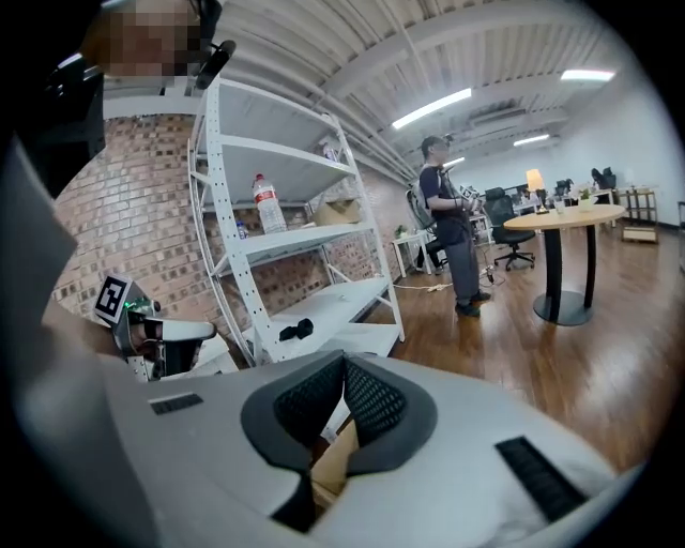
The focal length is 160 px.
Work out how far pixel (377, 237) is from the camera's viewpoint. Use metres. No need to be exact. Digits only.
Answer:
1.17
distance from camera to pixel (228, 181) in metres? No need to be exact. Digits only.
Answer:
0.67
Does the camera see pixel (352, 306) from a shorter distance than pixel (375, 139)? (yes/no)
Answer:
yes
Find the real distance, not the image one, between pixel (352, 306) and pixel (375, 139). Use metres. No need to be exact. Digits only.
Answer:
3.25
